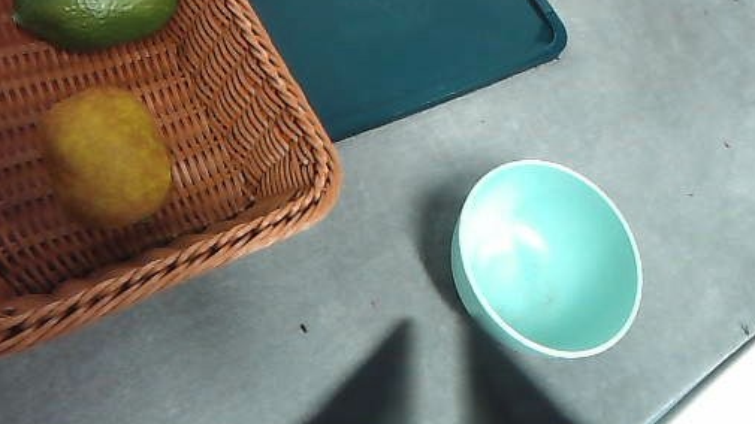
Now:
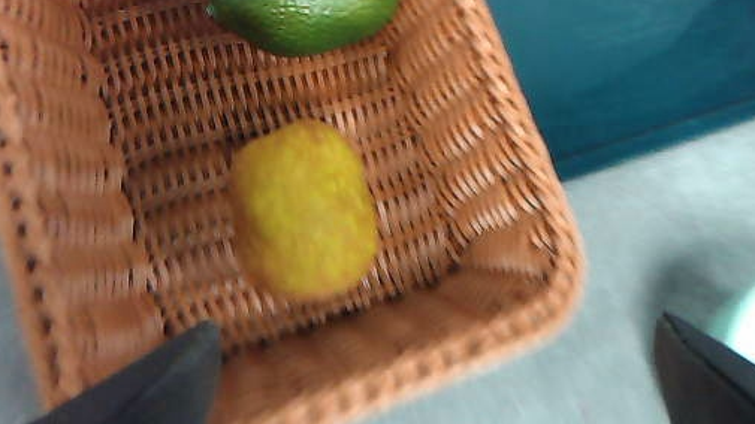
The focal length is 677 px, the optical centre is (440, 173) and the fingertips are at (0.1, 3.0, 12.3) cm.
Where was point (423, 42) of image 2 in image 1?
[202, 32]
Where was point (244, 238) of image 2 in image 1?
[55, 177]
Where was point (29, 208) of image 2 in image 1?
out of view
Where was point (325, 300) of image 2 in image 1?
[136, 233]
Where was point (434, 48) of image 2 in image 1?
[210, 35]
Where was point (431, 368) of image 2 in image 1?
[219, 246]
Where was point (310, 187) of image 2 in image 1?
[107, 129]
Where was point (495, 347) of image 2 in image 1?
[270, 229]
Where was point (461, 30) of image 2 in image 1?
[228, 16]
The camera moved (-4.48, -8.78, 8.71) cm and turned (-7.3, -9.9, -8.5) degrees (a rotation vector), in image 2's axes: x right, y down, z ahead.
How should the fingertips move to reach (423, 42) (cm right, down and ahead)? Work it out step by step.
Match in image 1: (202, 32)
Lens distortion: small
Without the rotation = (202, 32) rotated by (7.3, 9.9, 8.5) degrees = (350, -78)
Parallax in y = -78 - 42 = -120 px
Pixels from centre = -78 - 173 = -251 px
Depth = (focal length * move down - pixels from centre * move ahead) / parallax = (677 * (-8.78) - (-251) * 8.71) / (-120) = (-5944.06 - (-2186.21)) / (-120) = -3757.85 / (-120) = 31.3 cm
Right of the camera = (x - centre x) * depth / focal length = (423 - 440) * 31.3 / 677 = -0.8 cm
Down from the camera = (y - centre y) * depth / focal length = (42 - 173) * 31.3 / 677 = -6.1 cm
From the fingertips = (right, down, depth) - fingertips = (-0.8, -6.1, 31.3) - (0.1, 3.0, 12.3) = (-0.9, -9.1, 19.0) cm
Would closing now pinch that exact spot? no
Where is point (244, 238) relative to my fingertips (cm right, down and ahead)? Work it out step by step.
Match in image 1: (55, 177)
Lens distortion: small
Without the rotation = (55, 177) rotated by (7.3, 9.9, 8.5) degrees = (203, 48)
Parallax in y = 48 - 238 = -190 px
Pixels from centre = 48 - 173 = -125 px
Depth = (focal length * move down - pixels from centre * move ahead) / parallax = (677 * (-8.78) - (-125) * 8.71) / (-190) = (-5944.06 - (-1088.75)) / (-190) = -4855.31 / (-190) = 25.6 cm
Right of the camera = (x - centre x) * depth / focal length = (244 - 440) * 25.6 / 677 = -7.4 cm
Down from the camera = (y - centre y) * depth / focal length = (238 - 173) * 25.6 / 677 = 2.5 cm
From the fingertips = (right, down, depth) - fingertips = (-7.4, 2.5, 25.6) - (0.1, 3.0, 12.3) = (-7.5, -0.5, 13.3) cm
Would closing now pinch that exact spot? no
